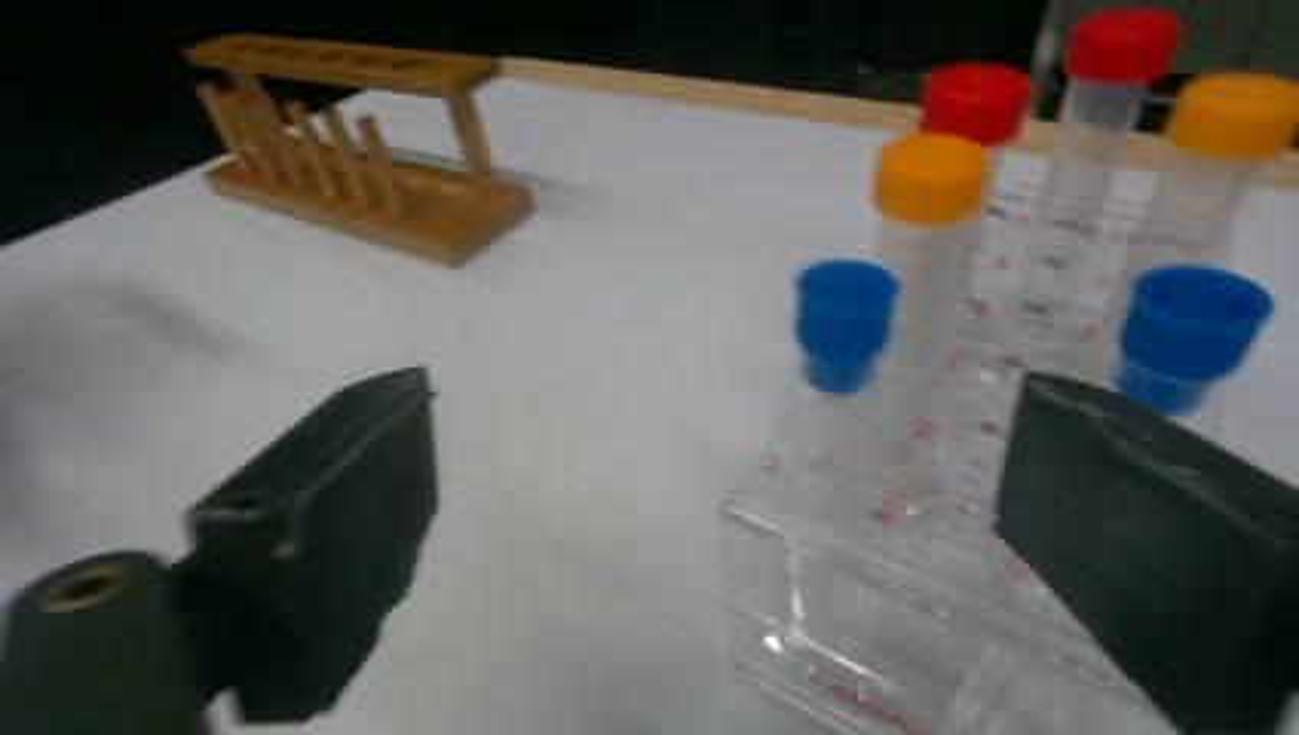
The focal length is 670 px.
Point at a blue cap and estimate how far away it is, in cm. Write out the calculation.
Position in the image: (847, 286)
Endpoints: (847, 261), (847, 390)
Size in pixels = 390 − 261 = 129 px
Actual size ≈ 2.2 cm
Depth = focal length × actual size / size in pixels = 670 × 2.2 / 129 = 11.4 cm
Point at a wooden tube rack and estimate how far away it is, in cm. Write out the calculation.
Position in the image: (427, 209)
Endpoints: (348, 230), (366, 48)
Size in pixels = √((366 − 348)² + (230 − 48)²) = 183 px
Actual size ≈ 10.0 cm
Depth = focal length × actual size / size in pixels = 670 × 10.0 / 183 = 36.6 cm
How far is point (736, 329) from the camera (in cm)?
28.7
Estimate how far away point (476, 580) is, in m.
0.209
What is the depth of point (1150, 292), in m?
0.100
